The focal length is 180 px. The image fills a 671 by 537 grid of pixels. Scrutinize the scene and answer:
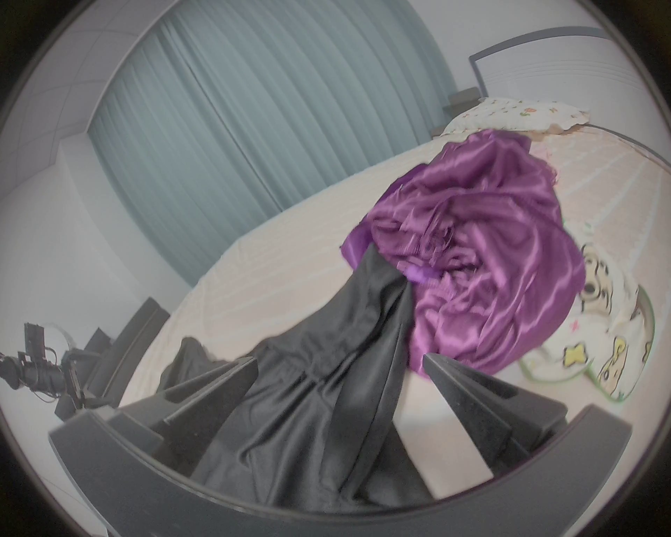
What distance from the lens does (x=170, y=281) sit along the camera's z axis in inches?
66.69

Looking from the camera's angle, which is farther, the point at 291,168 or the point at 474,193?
the point at 291,168

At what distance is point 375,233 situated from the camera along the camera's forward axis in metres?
0.206

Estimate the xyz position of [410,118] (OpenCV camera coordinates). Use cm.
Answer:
(56.1, -110.8, 103.5)

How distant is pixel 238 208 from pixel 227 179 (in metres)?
0.257

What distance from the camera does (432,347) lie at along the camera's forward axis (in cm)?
11.2

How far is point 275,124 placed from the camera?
1.044m

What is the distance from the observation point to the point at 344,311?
0.551 ft

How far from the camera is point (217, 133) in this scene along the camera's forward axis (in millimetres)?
1035

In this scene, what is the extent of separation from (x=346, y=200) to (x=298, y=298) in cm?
43.7

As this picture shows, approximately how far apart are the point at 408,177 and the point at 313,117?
1243 mm

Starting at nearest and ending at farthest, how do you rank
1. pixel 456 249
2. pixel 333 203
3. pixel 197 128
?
pixel 456 249 < pixel 333 203 < pixel 197 128

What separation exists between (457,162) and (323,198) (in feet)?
2.424

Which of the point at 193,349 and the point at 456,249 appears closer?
the point at 456,249

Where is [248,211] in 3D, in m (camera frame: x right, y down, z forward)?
(-0.737, -0.493, 1.425)

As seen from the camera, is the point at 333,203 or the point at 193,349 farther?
the point at 333,203

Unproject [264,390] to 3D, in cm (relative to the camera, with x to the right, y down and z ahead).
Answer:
(-7.5, 12.9, 16.4)

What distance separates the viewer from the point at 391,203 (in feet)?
0.690

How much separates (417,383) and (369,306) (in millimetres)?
74

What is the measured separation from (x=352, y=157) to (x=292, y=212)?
66.9cm

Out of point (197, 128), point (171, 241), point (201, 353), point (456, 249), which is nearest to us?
point (456, 249)

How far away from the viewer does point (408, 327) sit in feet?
0.439

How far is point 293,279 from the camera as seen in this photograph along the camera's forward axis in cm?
33.7
